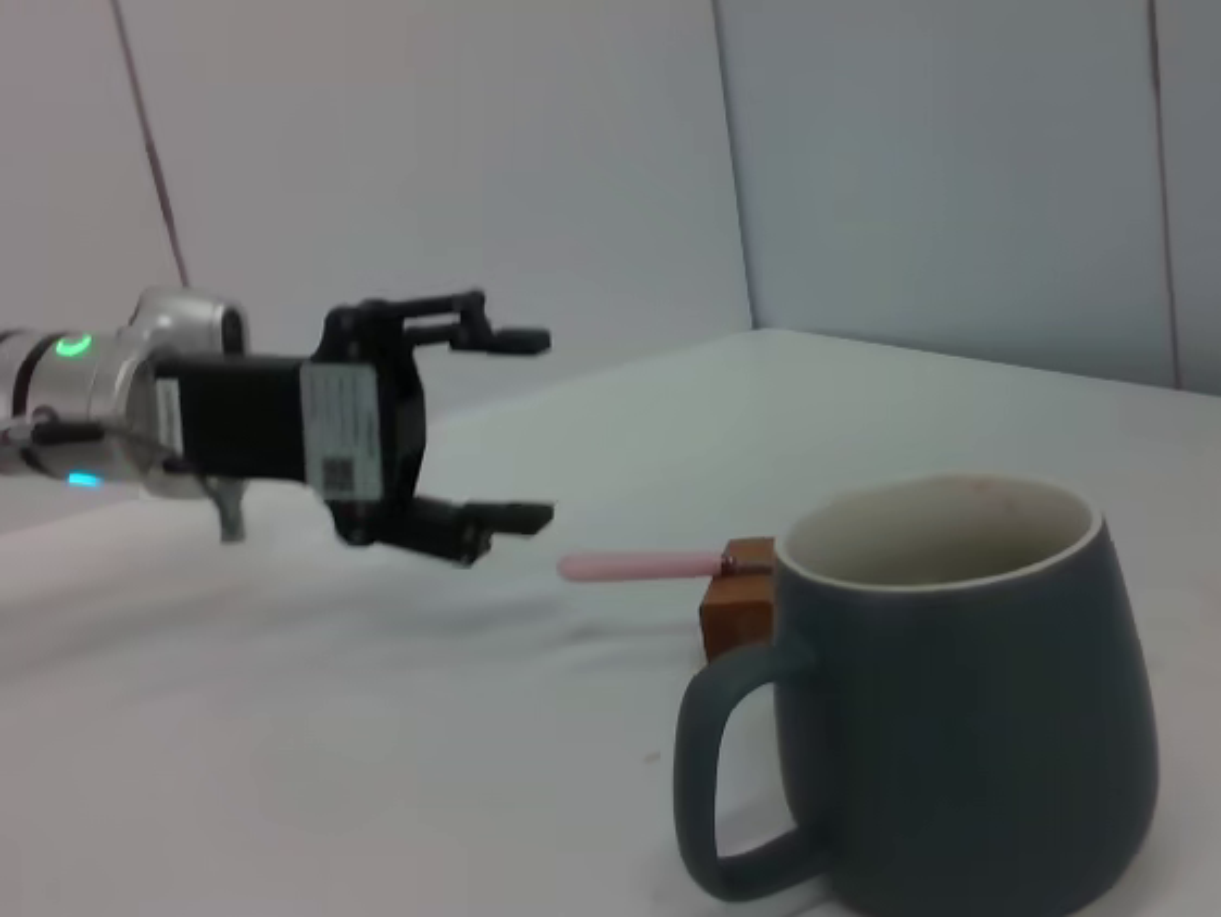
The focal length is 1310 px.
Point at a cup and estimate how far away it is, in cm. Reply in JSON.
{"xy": [978, 711], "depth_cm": 28.5}
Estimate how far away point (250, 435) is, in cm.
50.0
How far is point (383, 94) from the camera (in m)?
0.852
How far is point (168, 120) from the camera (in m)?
0.790
